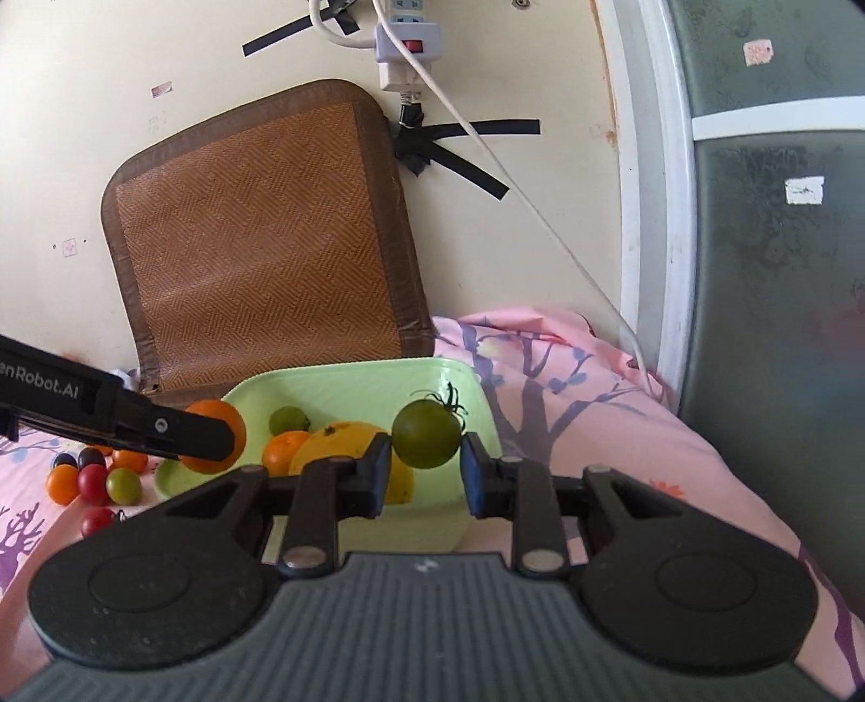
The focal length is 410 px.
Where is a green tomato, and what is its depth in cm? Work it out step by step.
Position in the image: (426, 433)
Edges: (415, 400), (447, 461)
Size in pixels = √((447 − 415)² + (461 − 400)²) = 69 px
True size ≈ 2.5 cm
Depth = focal length × true size / size in pixels = 410 × 2.5 / 69 = 14.9 cm
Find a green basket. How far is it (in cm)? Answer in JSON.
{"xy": [470, 378], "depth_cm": 25.8}
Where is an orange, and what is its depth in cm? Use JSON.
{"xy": [213, 410], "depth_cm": 16.2}
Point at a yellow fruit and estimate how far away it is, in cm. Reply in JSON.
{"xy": [346, 439], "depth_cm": 18.0}
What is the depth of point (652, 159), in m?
0.36
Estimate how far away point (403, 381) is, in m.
0.30
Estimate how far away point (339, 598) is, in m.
0.05
